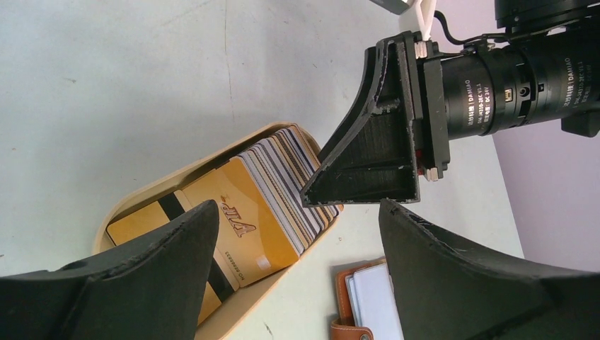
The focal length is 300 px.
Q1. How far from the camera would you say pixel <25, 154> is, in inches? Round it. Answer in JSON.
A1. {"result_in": 7}

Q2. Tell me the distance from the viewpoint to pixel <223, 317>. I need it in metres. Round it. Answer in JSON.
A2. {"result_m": 0.20}

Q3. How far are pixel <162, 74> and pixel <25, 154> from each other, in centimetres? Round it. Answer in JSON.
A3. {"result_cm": 11}

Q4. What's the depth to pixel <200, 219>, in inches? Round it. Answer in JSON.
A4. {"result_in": 5}

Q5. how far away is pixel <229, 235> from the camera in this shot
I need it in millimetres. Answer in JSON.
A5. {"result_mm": 221}

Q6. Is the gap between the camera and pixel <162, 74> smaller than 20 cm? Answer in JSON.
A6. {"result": false}

